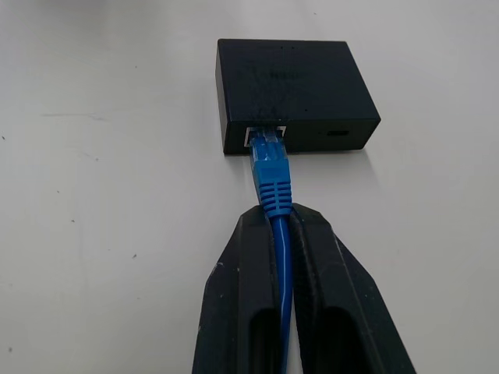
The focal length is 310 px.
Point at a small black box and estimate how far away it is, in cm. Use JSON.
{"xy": [304, 89], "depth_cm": 11.5}
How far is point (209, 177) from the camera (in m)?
0.118
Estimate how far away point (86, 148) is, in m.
0.117
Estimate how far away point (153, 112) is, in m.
0.129
